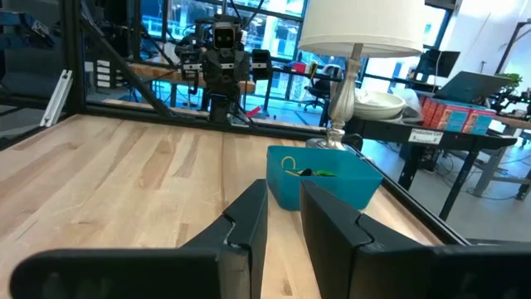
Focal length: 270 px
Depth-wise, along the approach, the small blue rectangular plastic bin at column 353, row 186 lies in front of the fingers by 30cm.
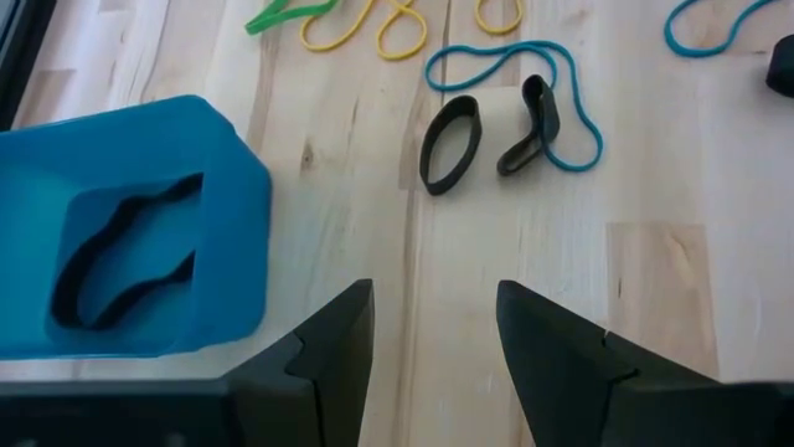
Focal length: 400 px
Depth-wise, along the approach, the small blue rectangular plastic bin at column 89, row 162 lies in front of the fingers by 16cm.
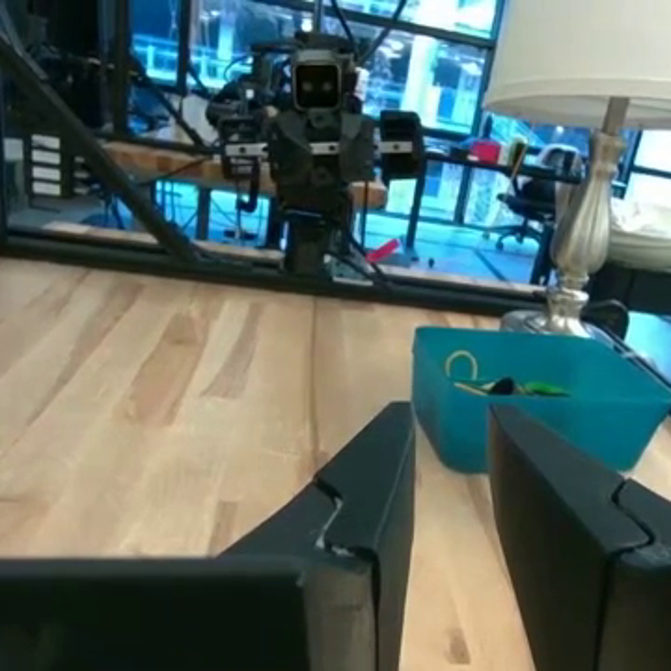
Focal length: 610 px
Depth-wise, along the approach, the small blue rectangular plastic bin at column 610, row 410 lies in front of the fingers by 30cm.
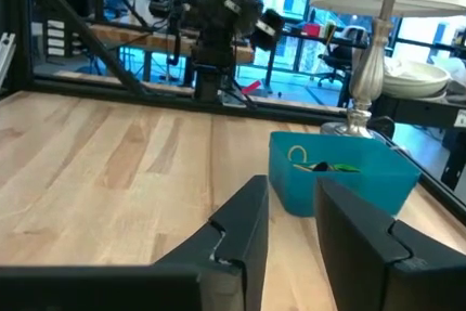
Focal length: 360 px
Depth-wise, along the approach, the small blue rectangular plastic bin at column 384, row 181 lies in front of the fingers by 30cm.
